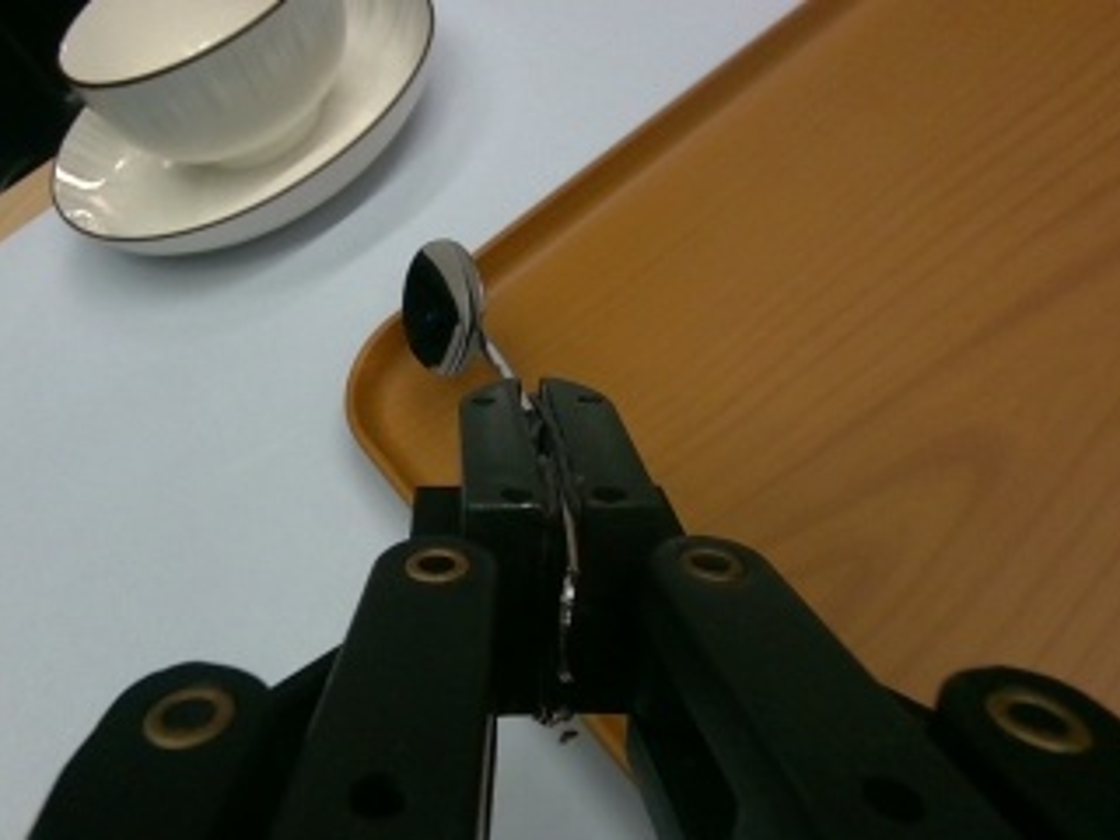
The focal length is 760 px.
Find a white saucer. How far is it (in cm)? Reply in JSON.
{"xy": [152, 204], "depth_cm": 33.2}
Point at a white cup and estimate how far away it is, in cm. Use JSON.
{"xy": [204, 75], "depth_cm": 26.5}
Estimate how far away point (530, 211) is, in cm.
25.1
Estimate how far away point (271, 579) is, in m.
0.22
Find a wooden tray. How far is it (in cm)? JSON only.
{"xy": [862, 274], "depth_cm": 21.2}
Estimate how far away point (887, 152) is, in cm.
23.2
